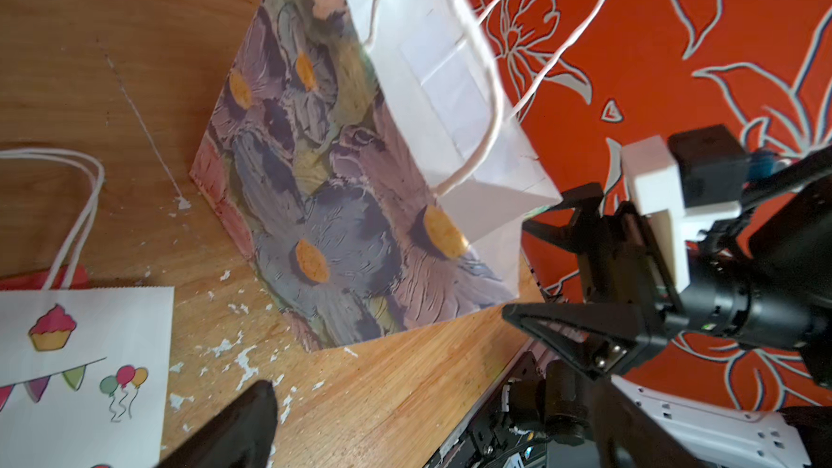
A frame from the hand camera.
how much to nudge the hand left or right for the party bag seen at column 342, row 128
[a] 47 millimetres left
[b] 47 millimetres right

a

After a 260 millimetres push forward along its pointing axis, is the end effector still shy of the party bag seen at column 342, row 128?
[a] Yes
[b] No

b

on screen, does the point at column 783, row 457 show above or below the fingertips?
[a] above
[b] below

b

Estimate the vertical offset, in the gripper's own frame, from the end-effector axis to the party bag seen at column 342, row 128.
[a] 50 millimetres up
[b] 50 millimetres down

a

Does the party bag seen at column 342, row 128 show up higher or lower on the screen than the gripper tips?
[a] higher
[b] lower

a

